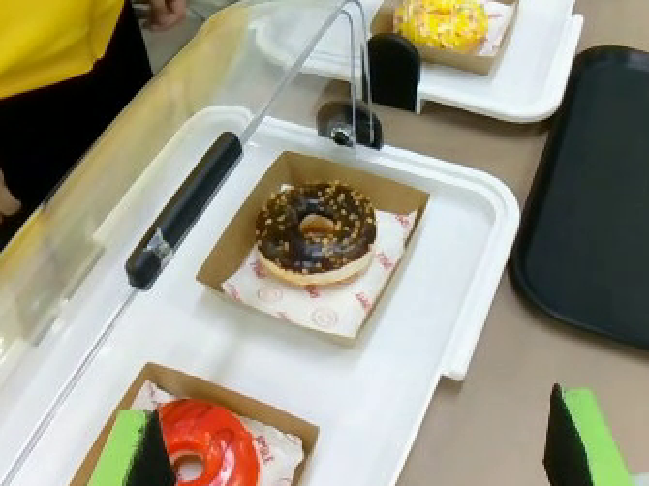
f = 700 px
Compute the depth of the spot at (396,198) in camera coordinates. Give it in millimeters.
552 mm

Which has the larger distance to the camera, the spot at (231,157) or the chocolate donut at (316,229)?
The chocolate donut at (316,229)

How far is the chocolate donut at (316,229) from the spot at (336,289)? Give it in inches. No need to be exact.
2 in

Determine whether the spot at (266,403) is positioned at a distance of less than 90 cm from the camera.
Yes

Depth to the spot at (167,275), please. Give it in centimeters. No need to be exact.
54 cm

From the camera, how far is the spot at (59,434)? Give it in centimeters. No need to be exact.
46 cm

